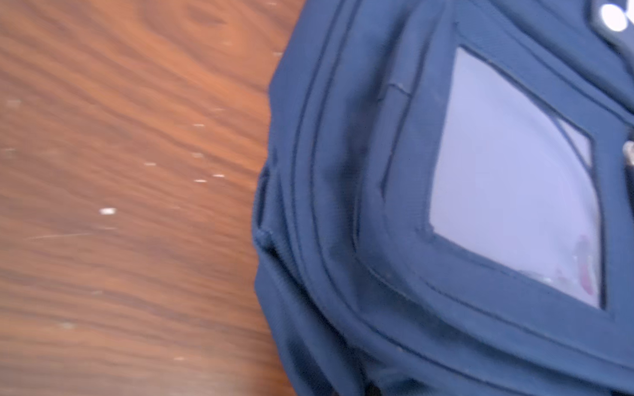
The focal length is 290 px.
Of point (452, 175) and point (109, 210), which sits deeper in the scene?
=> Point (109, 210)
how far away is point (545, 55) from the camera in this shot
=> 0.139 m
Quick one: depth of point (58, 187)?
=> 0.128 m
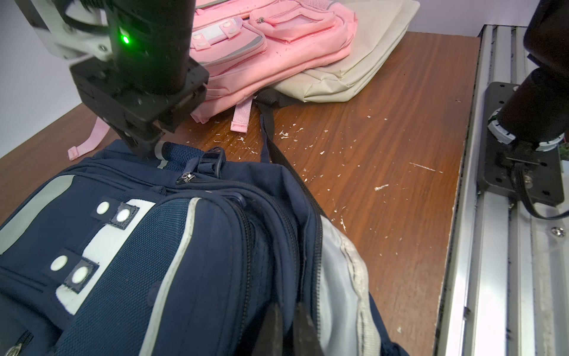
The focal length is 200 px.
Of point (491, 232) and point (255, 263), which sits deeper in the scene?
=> Point (491, 232)
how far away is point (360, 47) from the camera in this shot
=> 0.326 m
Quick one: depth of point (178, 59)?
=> 0.152 m
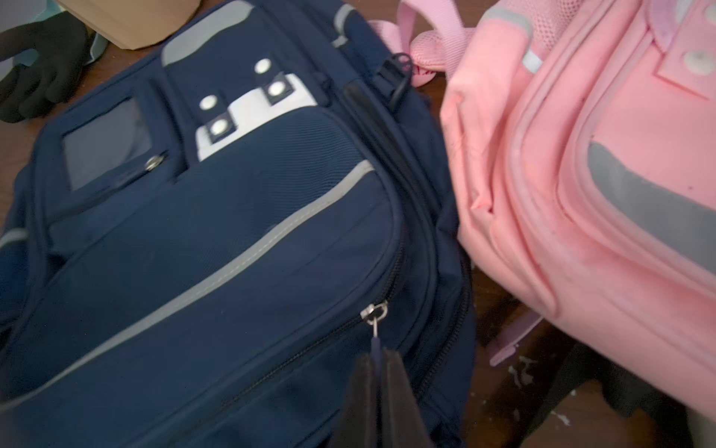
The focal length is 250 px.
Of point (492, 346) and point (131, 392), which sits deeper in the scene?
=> Point (492, 346)
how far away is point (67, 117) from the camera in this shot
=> 0.251 m
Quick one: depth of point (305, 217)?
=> 0.148 m
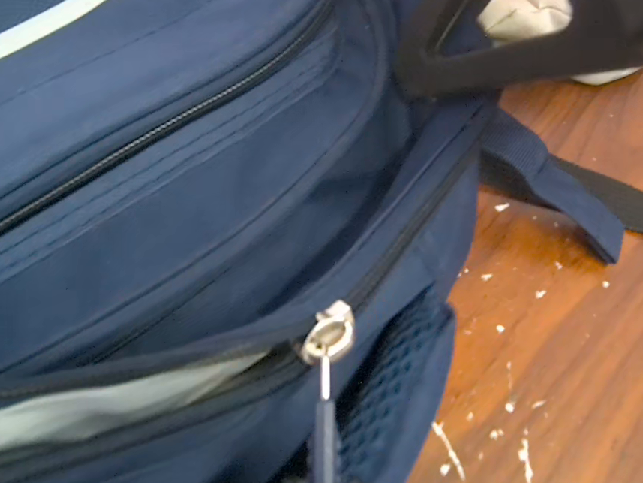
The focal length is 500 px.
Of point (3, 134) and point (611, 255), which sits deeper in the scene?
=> Point (611, 255)
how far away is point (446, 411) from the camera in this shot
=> 0.184 m
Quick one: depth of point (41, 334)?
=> 0.122 m
